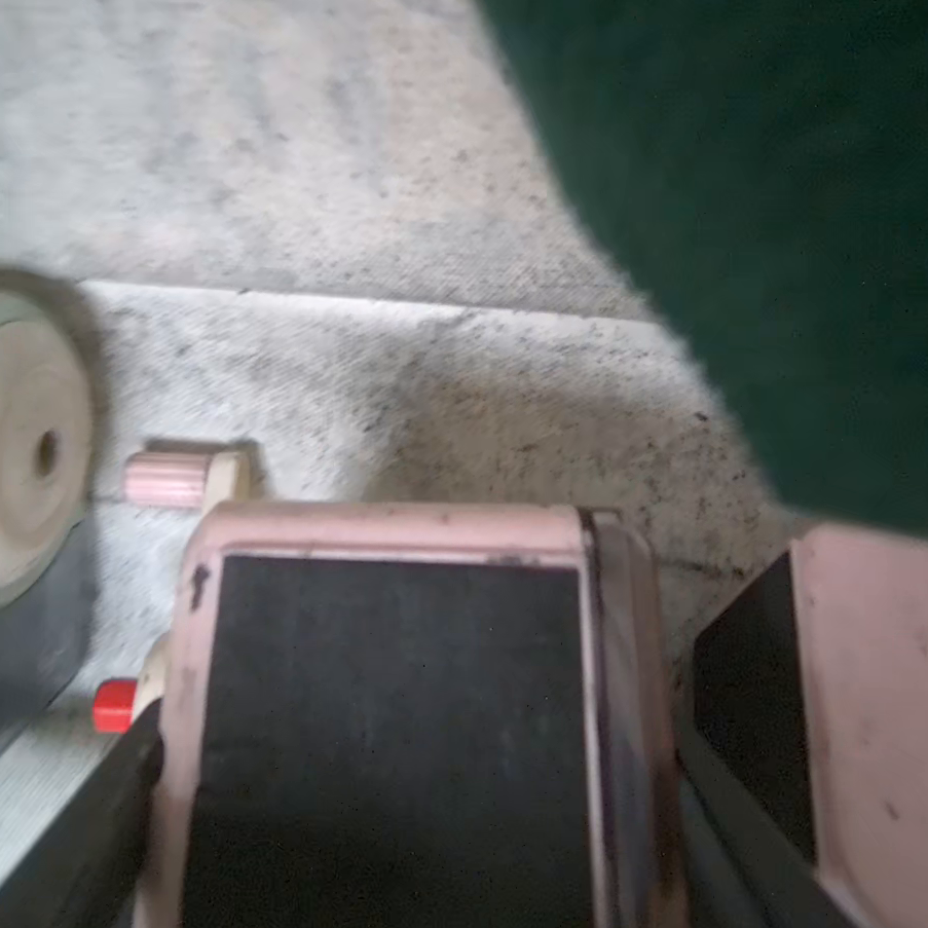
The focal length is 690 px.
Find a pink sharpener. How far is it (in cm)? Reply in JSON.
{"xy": [395, 533], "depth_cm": 7.5}
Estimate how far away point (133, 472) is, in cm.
14.4
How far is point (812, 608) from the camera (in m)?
0.099
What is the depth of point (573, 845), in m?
0.065
